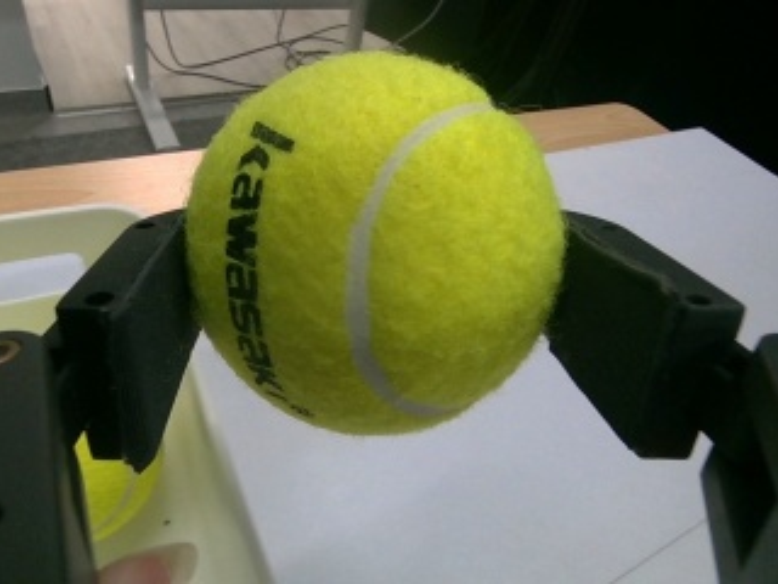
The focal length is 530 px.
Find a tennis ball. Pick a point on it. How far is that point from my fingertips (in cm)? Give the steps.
Where the fingertips would meet: at (358, 269), depth ~ 10.8 cm
Tennis ball: at (375, 222), depth ~ 6.4 cm
Ahead = object depth - fingertip depth = 6.4 - 10.8 = -4.4 cm
Right of the fingertips ~ 0.0 cm
Down from the fingertips ~ -0.4 cm
Distance = sqrt(ahead**2 + right**2 + down**2) = sqrt((-4.4)**2 + 0.0**2 + (-0.4)**2) = 4.4 cm
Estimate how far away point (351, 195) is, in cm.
6.4
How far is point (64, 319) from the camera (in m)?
0.07
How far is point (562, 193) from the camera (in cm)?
45.9
